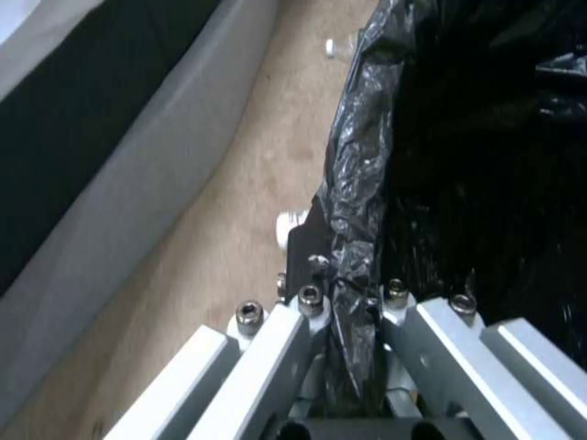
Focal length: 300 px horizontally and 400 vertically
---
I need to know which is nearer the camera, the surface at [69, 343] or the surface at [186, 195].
the surface at [69, 343]

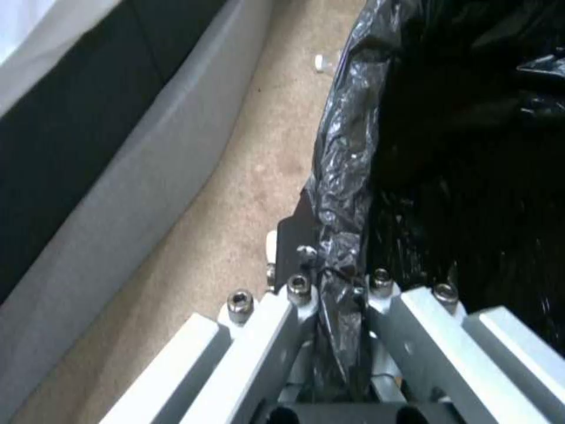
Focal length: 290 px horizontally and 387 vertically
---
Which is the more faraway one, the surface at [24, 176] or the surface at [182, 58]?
the surface at [182, 58]

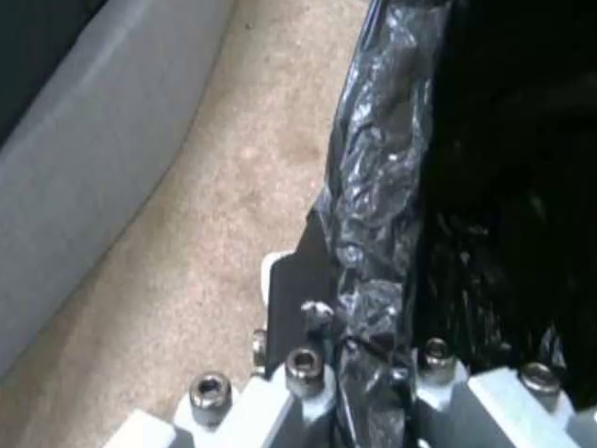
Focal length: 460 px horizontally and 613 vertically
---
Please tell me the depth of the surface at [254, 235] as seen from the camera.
roughly 0.538 metres

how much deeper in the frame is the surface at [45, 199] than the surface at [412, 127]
roughly 0.337 metres

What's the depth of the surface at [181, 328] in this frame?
roughly 0.488 metres

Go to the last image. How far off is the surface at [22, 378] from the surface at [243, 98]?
roughly 0.391 metres

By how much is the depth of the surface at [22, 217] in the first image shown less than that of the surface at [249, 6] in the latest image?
0.451 metres

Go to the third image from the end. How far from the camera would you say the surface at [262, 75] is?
roughly 0.784 metres

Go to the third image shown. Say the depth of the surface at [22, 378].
roughly 0.483 metres

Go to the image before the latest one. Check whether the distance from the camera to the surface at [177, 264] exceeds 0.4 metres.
yes

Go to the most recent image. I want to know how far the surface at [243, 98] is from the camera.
roughly 0.669 metres

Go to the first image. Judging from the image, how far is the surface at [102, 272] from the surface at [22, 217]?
roughly 0.159 metres

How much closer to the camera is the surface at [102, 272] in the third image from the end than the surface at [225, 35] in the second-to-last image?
0.117 metres

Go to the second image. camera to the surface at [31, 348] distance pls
roughly 0.414 metres

